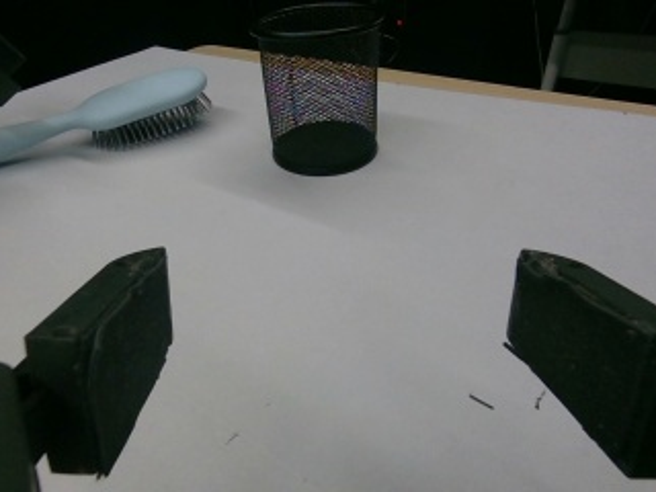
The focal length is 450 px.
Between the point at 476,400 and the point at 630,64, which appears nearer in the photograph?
the point at 476,400

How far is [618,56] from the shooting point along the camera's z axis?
1423 mm

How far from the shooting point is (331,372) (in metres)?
0.196

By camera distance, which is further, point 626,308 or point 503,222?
point 503,222

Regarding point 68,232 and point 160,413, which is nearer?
point 160,413

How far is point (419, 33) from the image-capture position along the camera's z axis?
1873 millimetres

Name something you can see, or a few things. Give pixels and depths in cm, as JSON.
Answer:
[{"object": "cup", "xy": [322, 87], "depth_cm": 28.6}, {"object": "brush", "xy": [103, 109], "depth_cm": 36.0}]

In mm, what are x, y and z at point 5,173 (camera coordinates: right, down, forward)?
(-271, -61, 355)

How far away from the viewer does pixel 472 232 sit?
0.879ft

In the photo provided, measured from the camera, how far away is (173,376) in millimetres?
196

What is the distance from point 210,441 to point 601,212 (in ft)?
0.842

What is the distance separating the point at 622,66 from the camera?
4.723ft

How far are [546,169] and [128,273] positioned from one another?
0.312m

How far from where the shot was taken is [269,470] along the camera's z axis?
163 millimetres

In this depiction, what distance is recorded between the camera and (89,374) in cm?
6.0

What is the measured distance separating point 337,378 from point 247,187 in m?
0.172

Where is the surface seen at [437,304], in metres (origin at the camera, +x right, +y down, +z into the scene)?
(0.054, 0.029, 0.225)

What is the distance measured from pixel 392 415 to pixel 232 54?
62.5 centimetres
